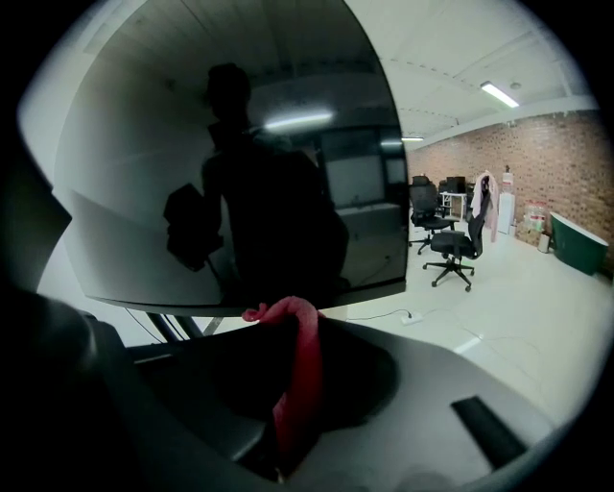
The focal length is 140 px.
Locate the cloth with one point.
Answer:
(299, 370)

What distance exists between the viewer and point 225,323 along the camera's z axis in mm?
1274

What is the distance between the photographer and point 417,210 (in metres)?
1.990
